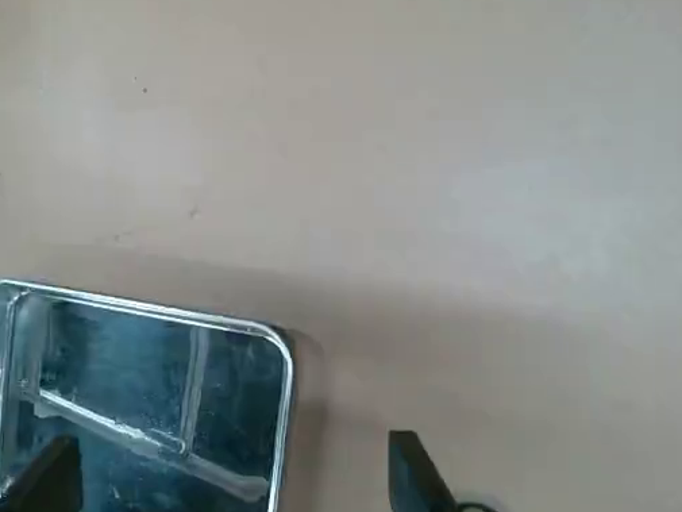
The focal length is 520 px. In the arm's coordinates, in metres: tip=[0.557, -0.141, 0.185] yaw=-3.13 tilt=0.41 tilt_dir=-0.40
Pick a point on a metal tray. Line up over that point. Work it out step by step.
Metal tray: at (172, 397)
Spot straight below the gripper: (363, 352)
Offset right in the picture ≈ -0.136 m
Offset up in the picture ≈ -0.038 m
Picture right, in the arm's axes = (cos(yaw), sin(yaw)) = (cos(-3.13), sin(-3.13)) = (-1.000, -0.012)
Picture up, in the arm's axes = (-sin(yaw), cos(yaw)) = (0.012, -1.000)
Move = offset right × picture right + offset up × picture up = -0.136 × (-1.000, -0.012) + (-0.038) × (0.012, -1.000) = (0.136, 0.040) m
Goal = tip + move = (0.557, -0.141) + (0.136, 0.040) = (0.693, -0.101) m
Distance to move = √(0.136² + 0.040²) = 0.142 m
Lined up already (within 0.02 m)? 0.142 ≥ 0.02, so no
